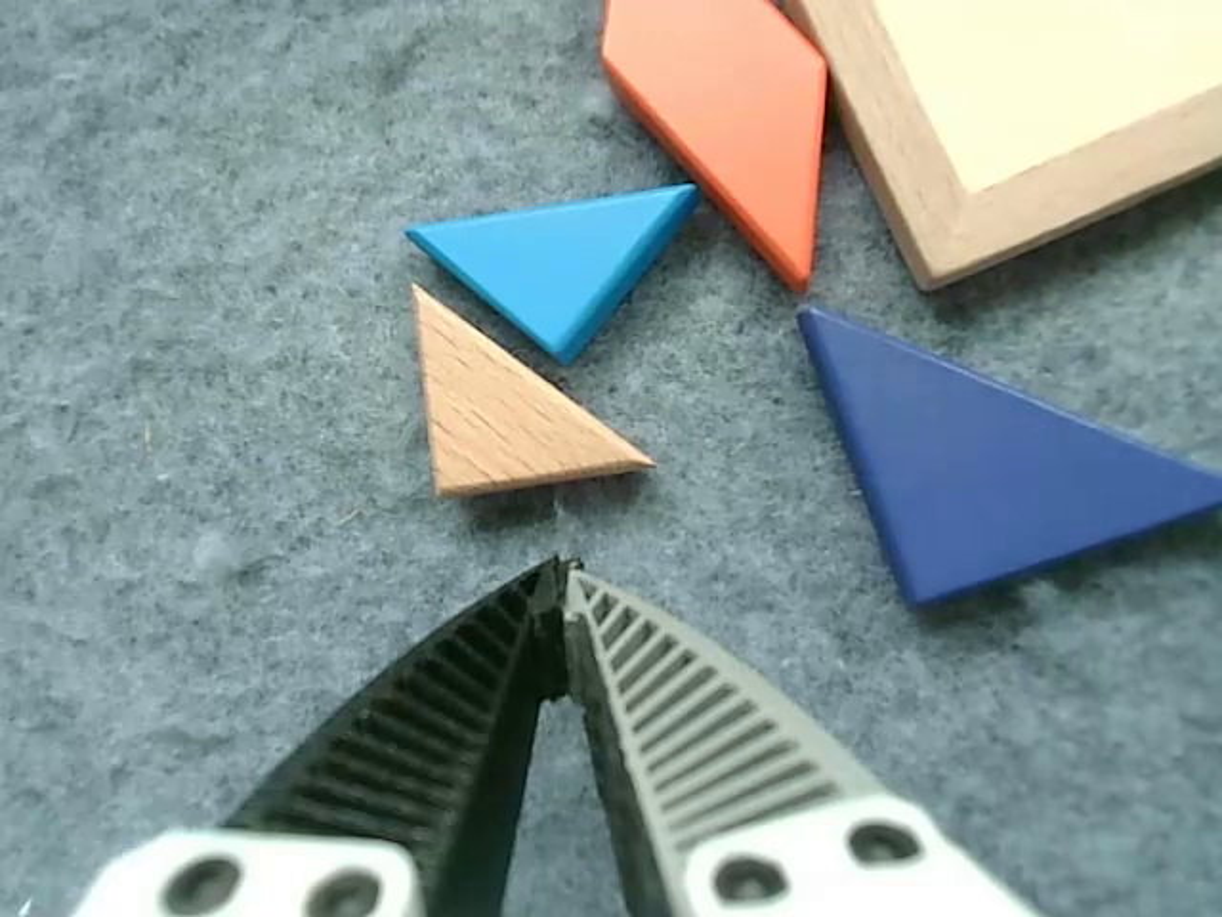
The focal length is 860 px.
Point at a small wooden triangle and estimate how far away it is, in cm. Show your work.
Position in the image: (497, 411)
Edges: (444, 496), (535, 373)
Size in pixels = sqrt((535 - 444)^2 + (496 - 373)^2) = 153 px
Physical size: about 2.4 cm
Depth = focal length * physical size / size in pixels = 860 * 2.4 / 153 = 13.5 cm
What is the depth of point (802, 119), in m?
0.130
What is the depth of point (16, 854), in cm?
15.1
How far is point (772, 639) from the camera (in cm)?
13.3
